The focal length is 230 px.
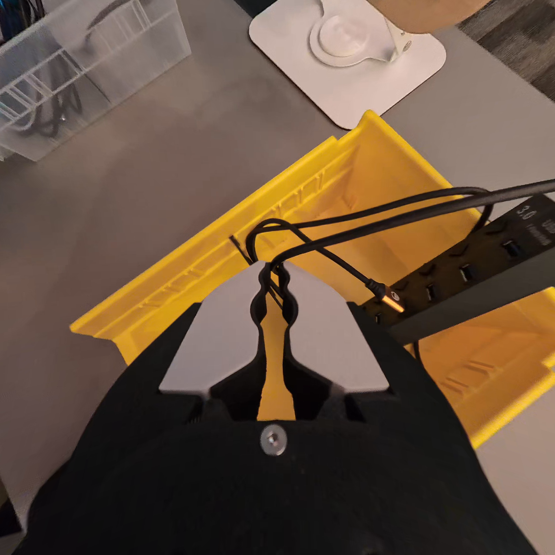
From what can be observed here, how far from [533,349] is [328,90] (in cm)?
33.4

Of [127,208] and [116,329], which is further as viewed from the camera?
[127,208]

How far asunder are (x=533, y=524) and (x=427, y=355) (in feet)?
0.548

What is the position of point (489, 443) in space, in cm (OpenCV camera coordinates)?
(20.2, 15.9, 22.2)

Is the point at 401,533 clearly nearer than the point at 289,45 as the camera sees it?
Yes

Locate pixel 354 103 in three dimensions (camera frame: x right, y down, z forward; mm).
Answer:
(95, -215, 288)

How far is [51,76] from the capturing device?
0.259 metres

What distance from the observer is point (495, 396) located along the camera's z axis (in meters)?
0.149

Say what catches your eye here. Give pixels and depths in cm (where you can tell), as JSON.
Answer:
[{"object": "cable", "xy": [347, 236]}, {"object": "hub", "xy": [468, 270], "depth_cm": 13.8}, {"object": "bin", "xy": [210, 264], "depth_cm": 21.2}]

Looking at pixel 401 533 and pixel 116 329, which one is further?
pixel 116 329

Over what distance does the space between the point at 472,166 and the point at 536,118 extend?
0.095 metres

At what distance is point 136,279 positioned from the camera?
0.172 metres

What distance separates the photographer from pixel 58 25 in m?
0.230

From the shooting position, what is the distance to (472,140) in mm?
271

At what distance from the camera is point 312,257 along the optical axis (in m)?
0.265

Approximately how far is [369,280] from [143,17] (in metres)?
0.381

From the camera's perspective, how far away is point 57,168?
316 millimetres

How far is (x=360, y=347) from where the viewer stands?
76 mm
